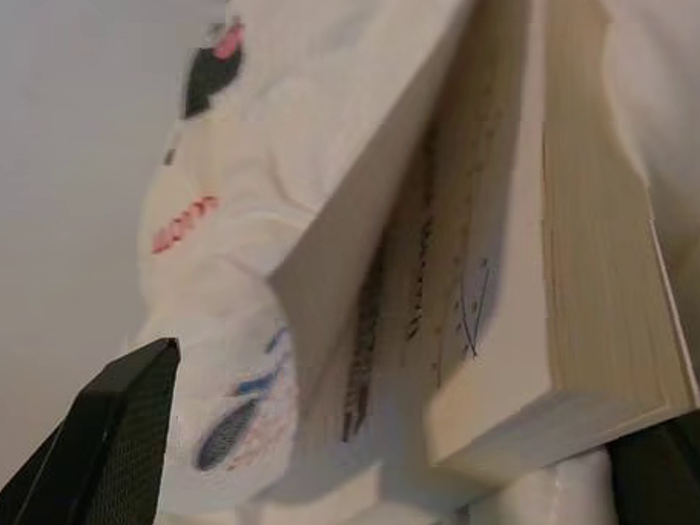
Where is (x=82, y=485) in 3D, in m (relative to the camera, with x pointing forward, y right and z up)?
(0.071, -0.032, -0.027)

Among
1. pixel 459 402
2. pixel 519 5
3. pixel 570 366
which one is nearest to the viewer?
pixel 570 366

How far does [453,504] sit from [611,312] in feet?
0.166

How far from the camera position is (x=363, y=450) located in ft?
0.426

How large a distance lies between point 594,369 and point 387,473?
0.191 feet

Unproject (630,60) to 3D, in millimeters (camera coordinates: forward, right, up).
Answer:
(113, 49, 36)

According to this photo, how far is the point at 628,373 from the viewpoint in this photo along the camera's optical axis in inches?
3.00

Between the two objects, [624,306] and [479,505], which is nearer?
[624,306]

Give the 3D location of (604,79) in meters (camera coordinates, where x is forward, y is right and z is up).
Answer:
(0.114, 0.045, 0.033)

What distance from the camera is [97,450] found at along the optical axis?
76 mm

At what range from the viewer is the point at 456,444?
0.092 meters

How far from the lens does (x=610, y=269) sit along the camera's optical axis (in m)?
0.088

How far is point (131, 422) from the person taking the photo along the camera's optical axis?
84 mm

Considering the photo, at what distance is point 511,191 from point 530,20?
0.122ft

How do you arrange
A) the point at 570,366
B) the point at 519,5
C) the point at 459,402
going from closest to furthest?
1. the point at 570,366
2. the point at 459,402
3. the point at 519,5

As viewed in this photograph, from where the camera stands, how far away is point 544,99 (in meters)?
0.104

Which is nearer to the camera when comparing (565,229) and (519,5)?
(565,229)

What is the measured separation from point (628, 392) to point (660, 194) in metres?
0.049

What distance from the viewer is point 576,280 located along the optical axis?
0.084 m

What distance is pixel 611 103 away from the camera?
0.111 metres

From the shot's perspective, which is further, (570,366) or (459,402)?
(459,402)

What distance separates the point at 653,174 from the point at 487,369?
0.159ft

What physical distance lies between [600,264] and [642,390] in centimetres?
1.9
